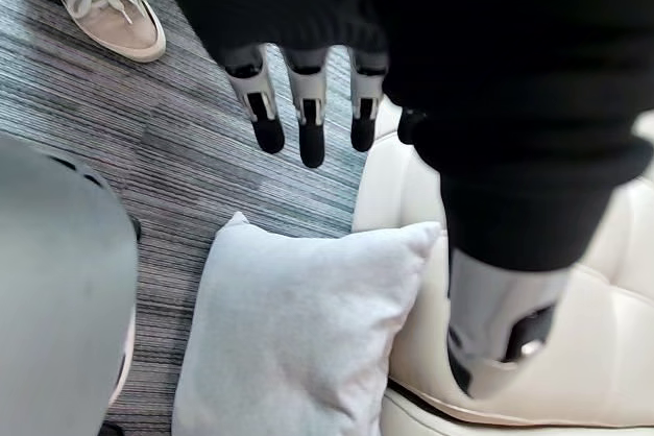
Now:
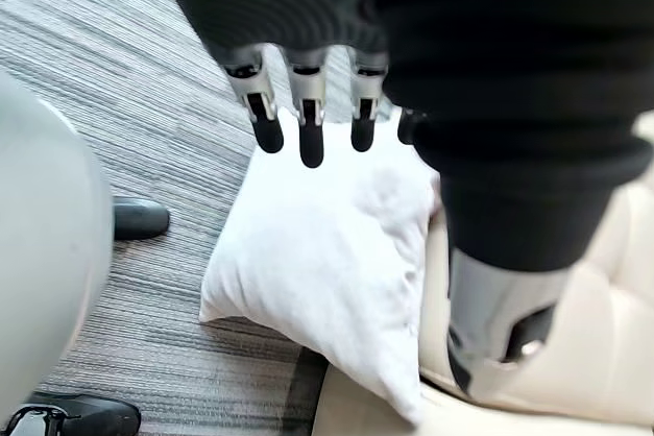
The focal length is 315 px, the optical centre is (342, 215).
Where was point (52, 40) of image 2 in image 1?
[6, 43]
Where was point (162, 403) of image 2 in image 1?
[144, 422]
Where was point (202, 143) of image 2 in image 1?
[172, 147]
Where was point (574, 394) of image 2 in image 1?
[574, 405]
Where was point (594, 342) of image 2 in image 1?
[595, 347]
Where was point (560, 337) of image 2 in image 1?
[558, 346]
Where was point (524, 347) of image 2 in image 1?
on the gripper
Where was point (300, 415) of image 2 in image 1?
hidden
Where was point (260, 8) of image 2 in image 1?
on the gripper
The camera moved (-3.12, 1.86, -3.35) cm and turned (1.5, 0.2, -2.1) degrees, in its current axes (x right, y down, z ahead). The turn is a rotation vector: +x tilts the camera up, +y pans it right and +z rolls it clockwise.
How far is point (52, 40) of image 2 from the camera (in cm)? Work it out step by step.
In image 1: (6, 43)
Lens distortion: too large to triangulate
Depth by eye ≈ 49.0 cm
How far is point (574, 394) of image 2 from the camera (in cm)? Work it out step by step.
In image 1: (574, 405)
Lens distortion: small
Without the rotation = (574, 405) rotated by (-1.5, -0.2, 2.1) degrees = (569, 424)
Disparity in y = 424 − 394 = 30 px
Pixels from centre = 424 − 215 = 209 px
Depth = (focal length × move down − pixels from centre × move ahead) ÷ disparity = (315 × 1.86 − 209 × (-3.35)) ÷ 30 = (585.9 − (-700.15)) ÷ 30 = 1286.05 ÷ 30 = 42.9 cm
